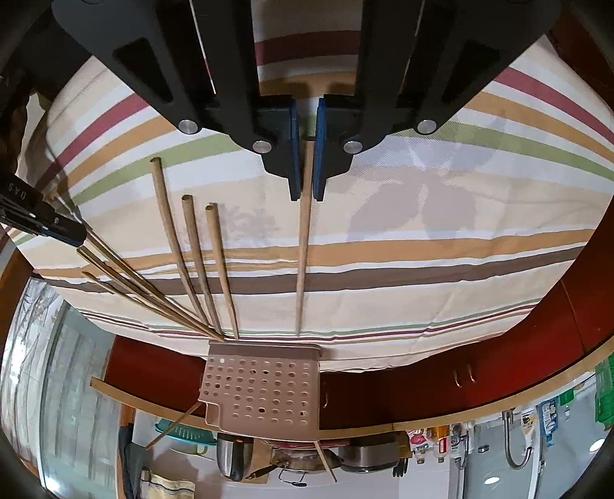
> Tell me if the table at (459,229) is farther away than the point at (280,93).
yes
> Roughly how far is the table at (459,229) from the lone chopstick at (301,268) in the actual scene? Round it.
around 5 inches
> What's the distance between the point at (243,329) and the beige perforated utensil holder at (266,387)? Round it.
around 4 inches
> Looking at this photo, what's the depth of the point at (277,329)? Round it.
around 11 inches
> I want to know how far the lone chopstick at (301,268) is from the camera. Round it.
around 7 inches
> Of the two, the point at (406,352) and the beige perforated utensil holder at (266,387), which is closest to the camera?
the beige perforated utensil holder at (266,387)
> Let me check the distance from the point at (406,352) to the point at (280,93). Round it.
around 16 inches
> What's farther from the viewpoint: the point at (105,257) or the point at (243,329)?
the point at (243,329)
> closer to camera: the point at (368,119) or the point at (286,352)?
the point at (368,119)
